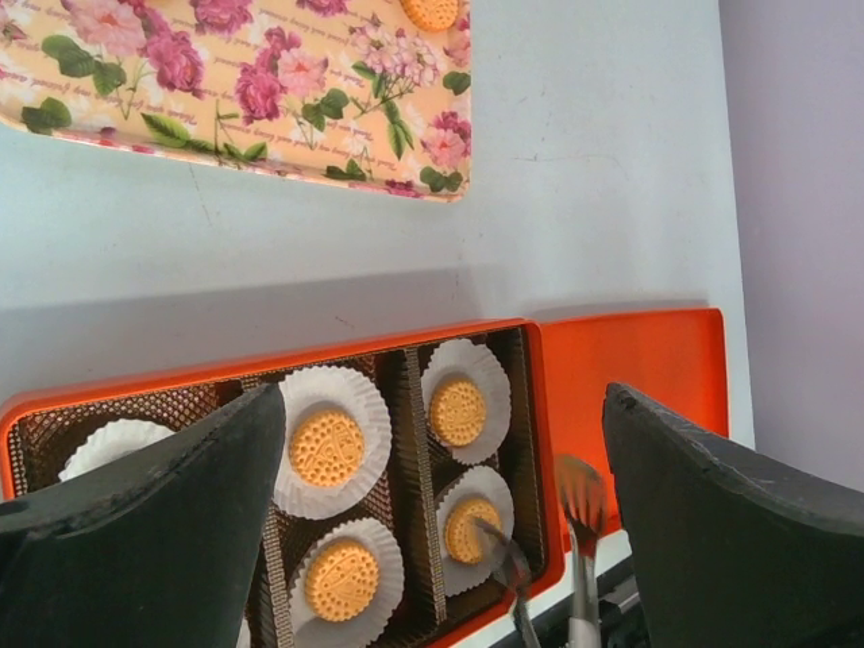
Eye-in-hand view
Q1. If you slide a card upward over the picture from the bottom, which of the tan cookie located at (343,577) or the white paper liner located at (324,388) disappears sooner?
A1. The tan cookie

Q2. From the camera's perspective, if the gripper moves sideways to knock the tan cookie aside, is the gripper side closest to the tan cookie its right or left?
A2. Left

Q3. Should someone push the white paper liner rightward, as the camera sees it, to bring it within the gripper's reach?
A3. Yes

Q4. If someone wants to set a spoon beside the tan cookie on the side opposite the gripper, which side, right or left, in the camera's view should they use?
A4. Left

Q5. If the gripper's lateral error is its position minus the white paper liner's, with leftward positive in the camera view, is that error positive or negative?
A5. Negative

